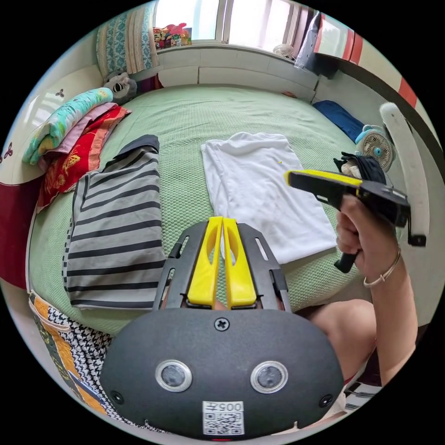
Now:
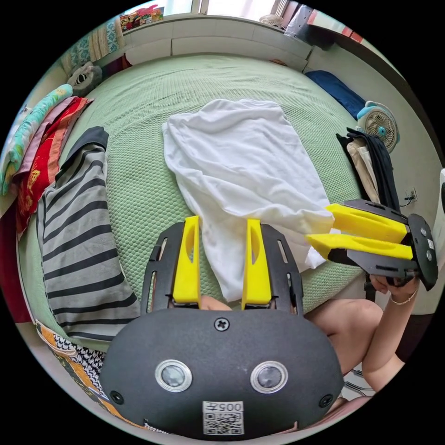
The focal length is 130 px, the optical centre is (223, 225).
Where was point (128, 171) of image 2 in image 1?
[175, 173]
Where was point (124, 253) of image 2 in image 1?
[165, 228]
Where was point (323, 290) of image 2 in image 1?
[323, 280]
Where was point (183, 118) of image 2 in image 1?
[217, 143]
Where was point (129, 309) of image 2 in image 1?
[160, 271]
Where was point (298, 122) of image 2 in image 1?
[301, 150]
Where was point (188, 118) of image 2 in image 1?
[221, 144]
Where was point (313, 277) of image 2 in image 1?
[313, 265]
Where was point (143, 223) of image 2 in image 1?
[185, 209]
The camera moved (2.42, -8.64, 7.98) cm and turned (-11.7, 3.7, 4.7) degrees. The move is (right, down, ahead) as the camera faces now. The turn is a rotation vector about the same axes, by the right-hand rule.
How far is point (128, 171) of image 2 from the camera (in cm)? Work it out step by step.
Same point in image 1: (175, 173)
Lens distortion: too large to triangulate
Depth ≈ 21.0 cm
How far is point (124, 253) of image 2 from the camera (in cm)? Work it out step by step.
Same point in image 1: (165, 228)
Lens distortion: too large to triangulate
Depth ≈ 19.1 cm
